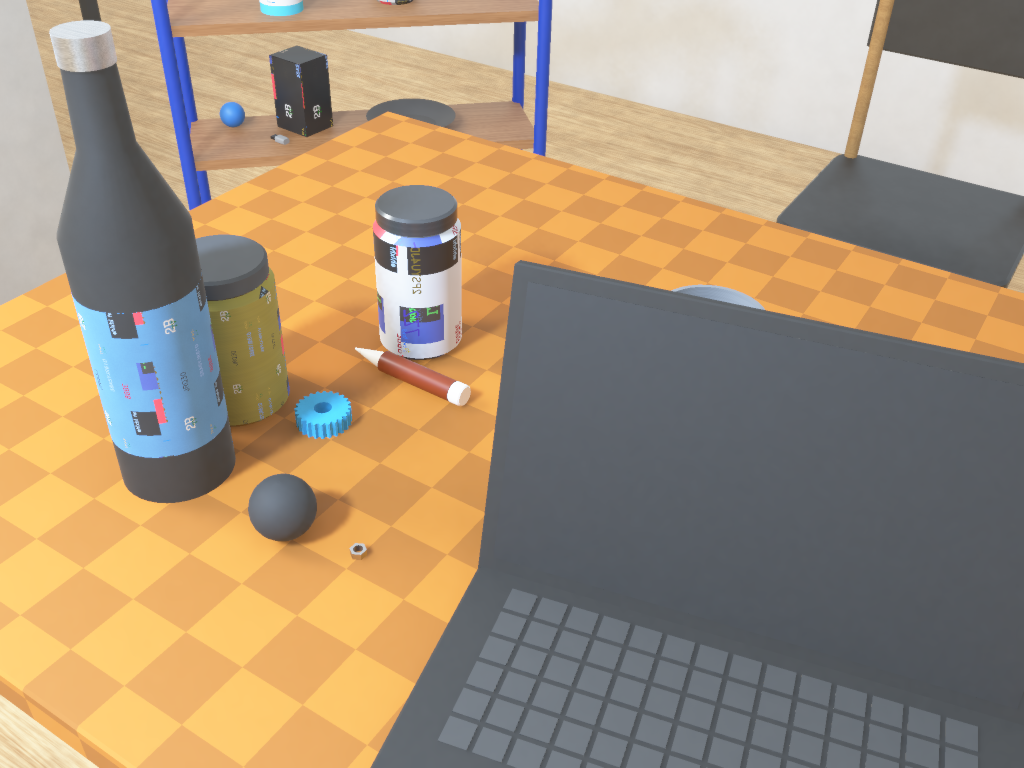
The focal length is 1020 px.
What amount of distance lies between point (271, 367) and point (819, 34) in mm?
2968

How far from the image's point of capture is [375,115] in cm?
179.8

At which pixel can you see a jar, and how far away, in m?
(418, 271), 0.762 m

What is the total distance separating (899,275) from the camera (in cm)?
94.4

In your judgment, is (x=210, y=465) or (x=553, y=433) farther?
(x=210, y=465)

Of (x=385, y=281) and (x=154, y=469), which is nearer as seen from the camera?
(x=154, y=469)

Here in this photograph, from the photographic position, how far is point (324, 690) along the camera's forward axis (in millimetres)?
564

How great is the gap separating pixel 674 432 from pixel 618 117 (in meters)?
3.203

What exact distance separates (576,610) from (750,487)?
0.128 metres

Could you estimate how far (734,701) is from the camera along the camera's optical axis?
549 millimetres

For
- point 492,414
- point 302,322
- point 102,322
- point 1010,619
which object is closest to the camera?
point 1010,619

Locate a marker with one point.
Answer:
(418, 376)

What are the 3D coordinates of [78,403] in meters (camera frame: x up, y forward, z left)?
(-0.015, 0.764, 0.324)

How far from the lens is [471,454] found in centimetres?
72.7

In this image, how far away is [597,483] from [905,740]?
0.686 ft

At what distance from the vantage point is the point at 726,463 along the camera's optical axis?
0.550 meters

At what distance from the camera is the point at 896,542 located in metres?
0.533

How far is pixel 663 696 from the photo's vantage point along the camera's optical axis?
551mm

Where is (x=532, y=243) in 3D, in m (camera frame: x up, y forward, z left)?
(0.134, 0.976, -0.020)
